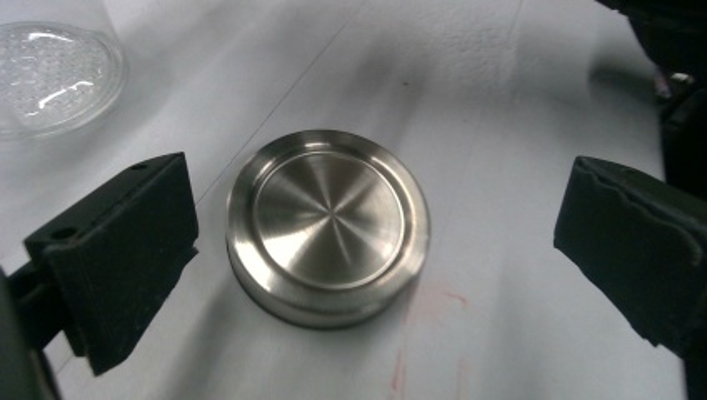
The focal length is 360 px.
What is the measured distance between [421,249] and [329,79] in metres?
0.103

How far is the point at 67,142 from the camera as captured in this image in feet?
0.453

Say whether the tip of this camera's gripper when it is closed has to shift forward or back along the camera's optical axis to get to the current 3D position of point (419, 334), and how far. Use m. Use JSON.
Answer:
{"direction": "forward", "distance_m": 0.022}

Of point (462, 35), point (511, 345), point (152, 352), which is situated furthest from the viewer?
point (462, 35)

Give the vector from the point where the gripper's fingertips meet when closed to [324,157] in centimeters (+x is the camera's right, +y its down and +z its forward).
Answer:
(-1.6, -1.1, 2.8)

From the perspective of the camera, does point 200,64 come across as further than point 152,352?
Yes

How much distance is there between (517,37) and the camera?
24.0 cm

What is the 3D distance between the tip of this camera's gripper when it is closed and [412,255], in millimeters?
34

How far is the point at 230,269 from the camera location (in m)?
0.128

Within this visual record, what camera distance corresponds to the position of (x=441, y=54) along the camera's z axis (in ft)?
0.697

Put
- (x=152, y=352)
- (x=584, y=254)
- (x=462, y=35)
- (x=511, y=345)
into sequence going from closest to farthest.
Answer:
(x=584, y=254), (x=152, y=352), (x=511, y=345), (x=462, y=35)

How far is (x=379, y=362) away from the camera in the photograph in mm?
122

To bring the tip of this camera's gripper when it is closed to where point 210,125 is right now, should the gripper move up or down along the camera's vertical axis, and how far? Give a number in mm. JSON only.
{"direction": "up", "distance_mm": 27}

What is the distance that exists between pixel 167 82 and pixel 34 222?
0.252 feet

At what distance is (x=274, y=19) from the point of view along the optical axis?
0.197 metres

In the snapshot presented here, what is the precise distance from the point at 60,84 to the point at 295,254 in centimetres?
12.7

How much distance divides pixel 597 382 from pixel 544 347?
2.2cm

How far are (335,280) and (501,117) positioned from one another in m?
0.138

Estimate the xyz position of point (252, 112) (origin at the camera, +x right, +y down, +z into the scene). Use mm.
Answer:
(-46, -40, 163)

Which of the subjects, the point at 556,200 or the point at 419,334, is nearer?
the point at 419,334

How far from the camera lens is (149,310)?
7.0 centimetres

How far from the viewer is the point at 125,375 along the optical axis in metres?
0.106

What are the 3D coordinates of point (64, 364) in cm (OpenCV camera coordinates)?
(-7.6, 4.3, 9.5)

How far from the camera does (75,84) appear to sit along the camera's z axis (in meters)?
0.151

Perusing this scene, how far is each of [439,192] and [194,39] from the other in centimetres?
14.1

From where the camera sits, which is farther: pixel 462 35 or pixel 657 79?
pixel 657 79

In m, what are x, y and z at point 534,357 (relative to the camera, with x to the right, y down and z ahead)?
(0.067, 0.059, 0.134)
